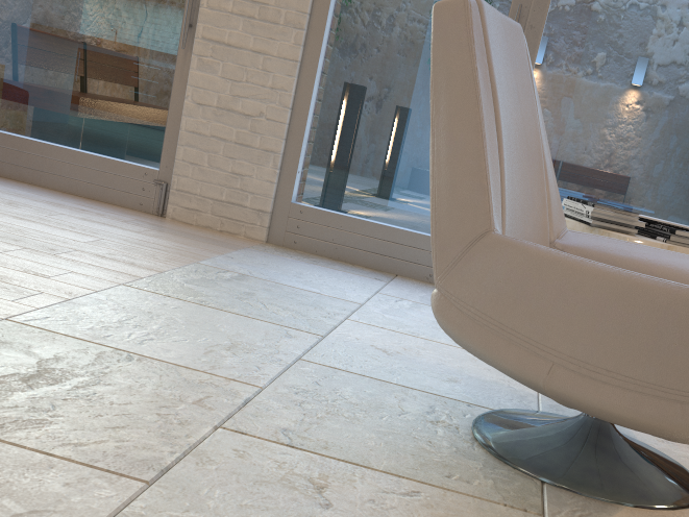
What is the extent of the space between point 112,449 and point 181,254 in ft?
7.23

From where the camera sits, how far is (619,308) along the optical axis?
1.70 m

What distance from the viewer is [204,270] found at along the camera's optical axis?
3.58 metres

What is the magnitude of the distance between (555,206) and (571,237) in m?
0.10

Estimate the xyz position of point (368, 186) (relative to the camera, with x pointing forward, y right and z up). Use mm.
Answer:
(4622, 121, 354)

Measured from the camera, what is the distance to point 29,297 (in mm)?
2607

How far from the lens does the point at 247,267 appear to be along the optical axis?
386cm

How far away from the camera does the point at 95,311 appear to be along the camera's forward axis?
2.61 metres

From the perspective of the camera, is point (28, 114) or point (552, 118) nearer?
point (552, 118)

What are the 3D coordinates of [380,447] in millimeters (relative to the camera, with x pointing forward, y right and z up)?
(1975, 81, -418)

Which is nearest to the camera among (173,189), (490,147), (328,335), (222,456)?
(222,456)

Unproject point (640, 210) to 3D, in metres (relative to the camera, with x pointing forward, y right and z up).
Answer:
(4.38, 1.41, 0.23)

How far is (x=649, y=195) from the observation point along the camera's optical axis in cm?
436

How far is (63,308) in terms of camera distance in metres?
2.57

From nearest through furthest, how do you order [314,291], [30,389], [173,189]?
[30,389] < [314,291] < [173,189]

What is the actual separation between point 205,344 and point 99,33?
280 centimetres

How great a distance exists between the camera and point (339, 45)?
458cm

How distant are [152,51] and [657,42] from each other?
2442 mm

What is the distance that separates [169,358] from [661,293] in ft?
4.03

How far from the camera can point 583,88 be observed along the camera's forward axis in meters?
4.38

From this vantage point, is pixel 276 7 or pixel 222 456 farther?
pixel 276 7

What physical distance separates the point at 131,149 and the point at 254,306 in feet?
6.64

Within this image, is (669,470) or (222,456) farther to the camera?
(669,470)
